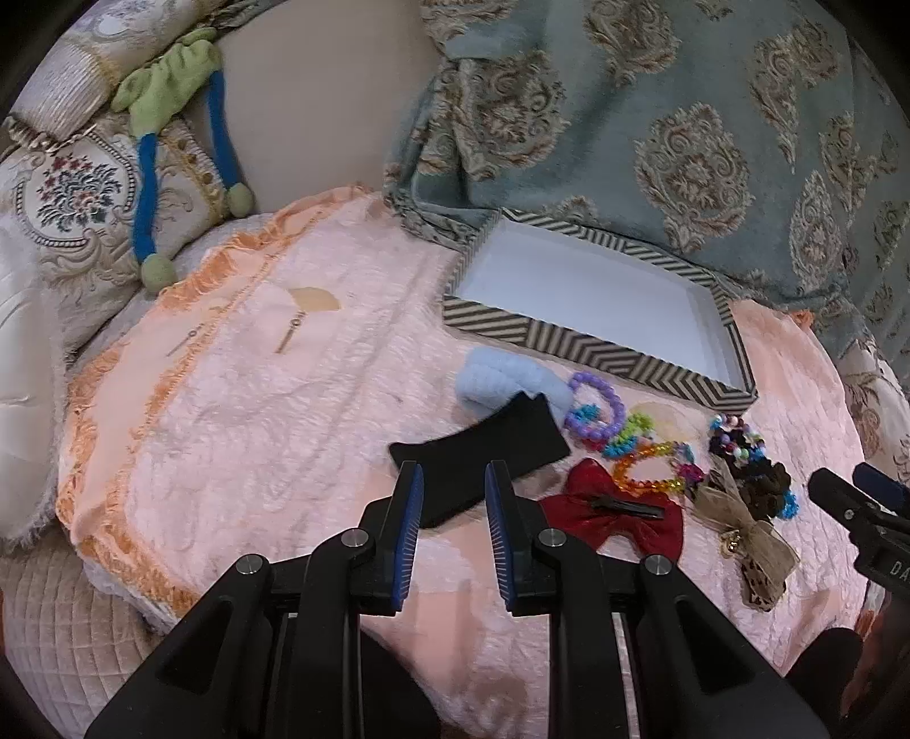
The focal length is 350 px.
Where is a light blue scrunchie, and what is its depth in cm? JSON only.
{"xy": [491, 376], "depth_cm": 23.7}
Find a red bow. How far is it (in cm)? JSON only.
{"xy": [570, 511], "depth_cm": 19.2}
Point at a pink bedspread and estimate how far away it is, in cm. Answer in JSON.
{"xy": [267, 455], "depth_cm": 21.5}
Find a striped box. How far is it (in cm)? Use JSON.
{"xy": [462, 314], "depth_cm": 30.8}
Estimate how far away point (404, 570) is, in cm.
7.3
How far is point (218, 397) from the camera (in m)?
0.249
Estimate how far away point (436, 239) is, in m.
0.441
